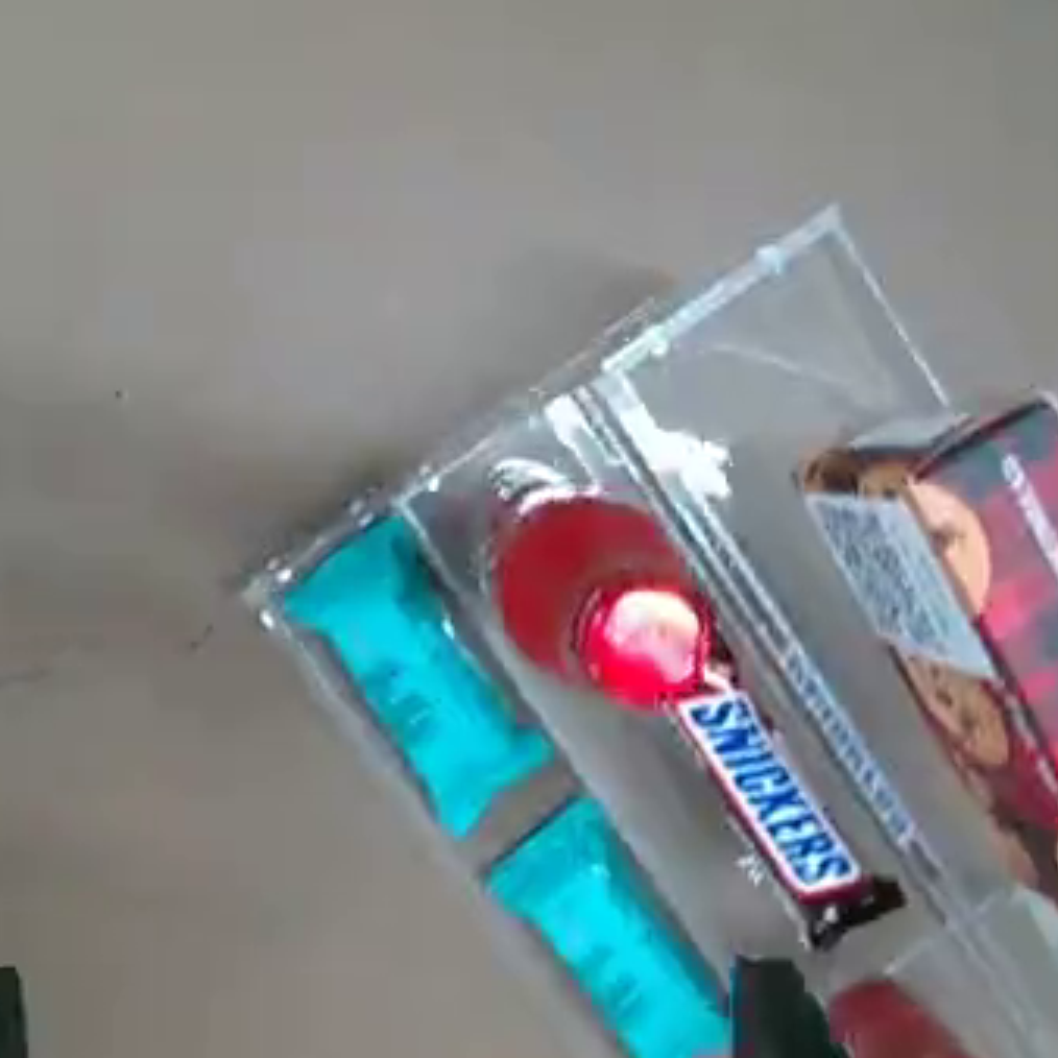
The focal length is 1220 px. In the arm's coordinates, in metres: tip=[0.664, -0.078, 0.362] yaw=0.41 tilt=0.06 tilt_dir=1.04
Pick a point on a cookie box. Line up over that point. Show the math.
Cookie box: at (971, 533)
Where the gripper would land: (402, 620)
Error right in the picture ≈ 0.133 m
Error up in the picture ≈ 0.047 m
Picture right, in the arm's axes = (cos(yaw), sin(yaw)) = (cos(0.41), sin(0.41)) = (0.917, 0.399)
Picture up, in the arm's axes = (-sin(yaw), cos(yaw)) = (-0.399, 0.917)
Move = error right × picture right + error up × picture up = 0.133 × (0.917, 0.399) + 0.047 × (-0.399, 0.917) = (0.103, 0.096) m
Goal = tip + move = (0.664, -0.078) + (0.103, 0.096) = (0.767, 0.018) m
Distance to move = √(0.103² + 0.096²) = 0.141 m
Lined up already (within 0.02 m)? 0.141 ≥ 0.02, so no
